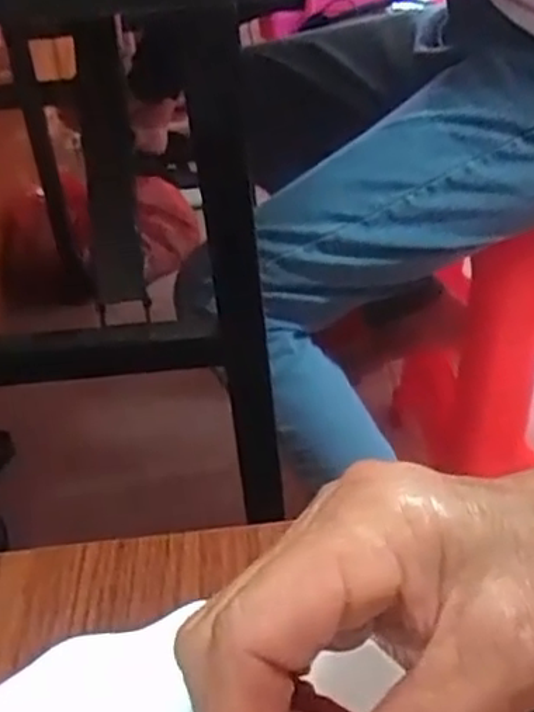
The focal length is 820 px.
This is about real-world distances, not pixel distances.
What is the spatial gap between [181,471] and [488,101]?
73.2 centimetres

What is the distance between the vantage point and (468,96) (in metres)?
0.66

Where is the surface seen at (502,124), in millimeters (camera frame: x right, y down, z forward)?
(190, -187, 650)

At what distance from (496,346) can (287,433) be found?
0.21 metres

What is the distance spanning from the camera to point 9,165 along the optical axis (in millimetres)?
1648

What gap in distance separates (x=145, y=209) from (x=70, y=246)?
0.737 feet

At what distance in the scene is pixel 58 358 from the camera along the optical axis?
54.2 centimetres

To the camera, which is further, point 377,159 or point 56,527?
point 56,527

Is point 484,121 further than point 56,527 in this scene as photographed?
No

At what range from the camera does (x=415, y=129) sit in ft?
2.21

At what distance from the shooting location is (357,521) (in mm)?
177

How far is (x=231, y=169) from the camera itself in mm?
1099

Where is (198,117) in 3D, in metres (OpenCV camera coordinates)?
(-0.082, -0.290, 0.988)

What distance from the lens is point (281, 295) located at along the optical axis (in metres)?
0.75

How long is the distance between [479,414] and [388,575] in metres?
0.64

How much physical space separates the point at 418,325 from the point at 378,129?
1.283 feet

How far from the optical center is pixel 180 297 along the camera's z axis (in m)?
0.77

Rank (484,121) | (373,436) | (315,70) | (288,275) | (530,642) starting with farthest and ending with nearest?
(315,70), (373,436), (288,275), (484,121), (530,642)

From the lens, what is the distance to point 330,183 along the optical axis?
2.305 ft

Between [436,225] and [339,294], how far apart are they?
4.42 inches

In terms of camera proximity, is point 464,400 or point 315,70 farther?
point 315,70

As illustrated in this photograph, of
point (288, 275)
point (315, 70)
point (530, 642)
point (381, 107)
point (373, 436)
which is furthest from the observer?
point (381, 107)

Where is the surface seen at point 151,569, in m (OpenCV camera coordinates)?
(-0.048, 0.088, 0.345)
